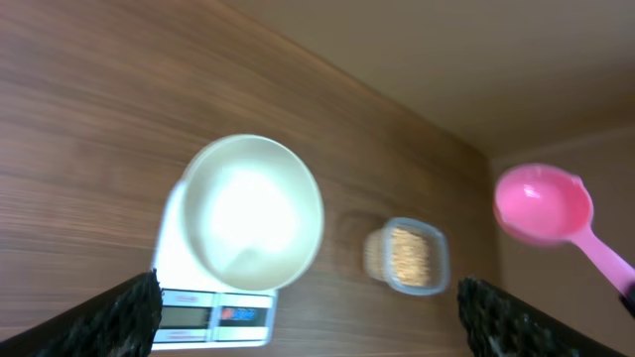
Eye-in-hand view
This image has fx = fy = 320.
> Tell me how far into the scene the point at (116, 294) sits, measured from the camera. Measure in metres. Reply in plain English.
The estimated depth of the point at (116, 294) from the camera is 0.077 m.
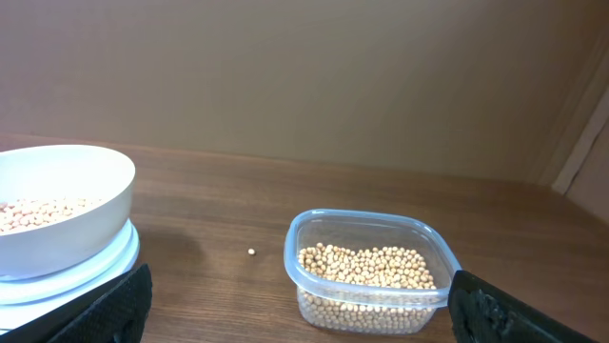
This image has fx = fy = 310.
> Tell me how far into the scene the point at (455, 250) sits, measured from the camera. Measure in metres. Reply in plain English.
The estimated depth of the point at (455, 250) from the camera is 0.422 m.
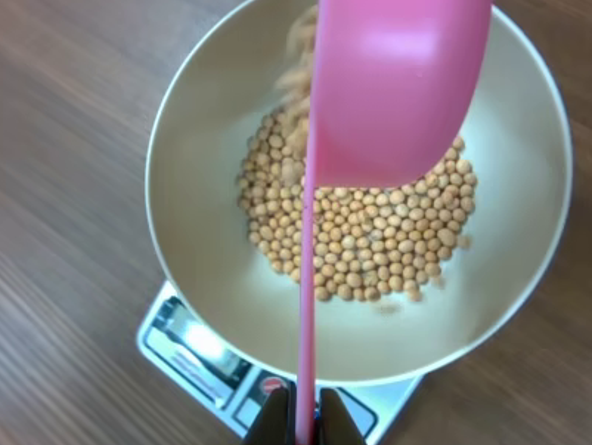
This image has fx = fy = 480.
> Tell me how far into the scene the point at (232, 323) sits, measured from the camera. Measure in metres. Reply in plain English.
The estimated depth of the point at (232, 323) from the camera is 0.203 m.
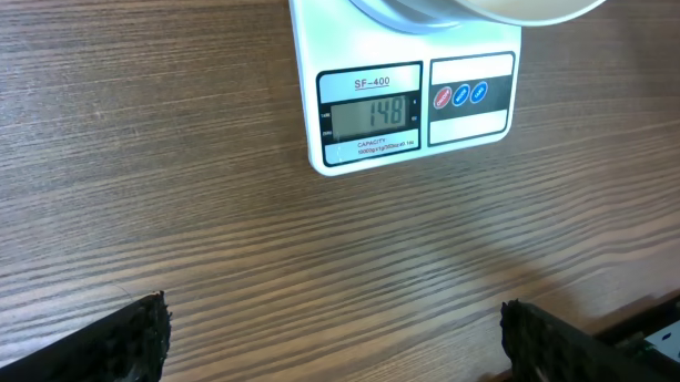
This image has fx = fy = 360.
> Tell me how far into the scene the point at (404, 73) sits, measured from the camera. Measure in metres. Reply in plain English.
The estimated depth of the point at (404, 73) from the camera is 0.212 m.
